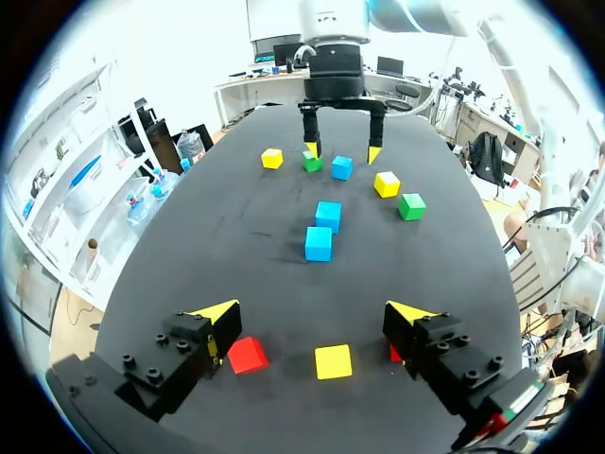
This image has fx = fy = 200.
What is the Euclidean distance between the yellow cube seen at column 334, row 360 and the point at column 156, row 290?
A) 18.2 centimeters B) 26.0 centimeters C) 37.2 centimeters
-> B
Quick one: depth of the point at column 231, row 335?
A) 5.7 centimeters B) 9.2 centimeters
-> B
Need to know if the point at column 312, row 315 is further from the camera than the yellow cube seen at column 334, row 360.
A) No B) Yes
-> B
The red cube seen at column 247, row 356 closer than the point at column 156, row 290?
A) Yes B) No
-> A
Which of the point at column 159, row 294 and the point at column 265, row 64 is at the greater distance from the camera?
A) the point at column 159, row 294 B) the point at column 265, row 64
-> B
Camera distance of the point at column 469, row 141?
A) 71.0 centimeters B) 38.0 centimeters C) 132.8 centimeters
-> C
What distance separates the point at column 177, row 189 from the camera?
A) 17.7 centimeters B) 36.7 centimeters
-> B
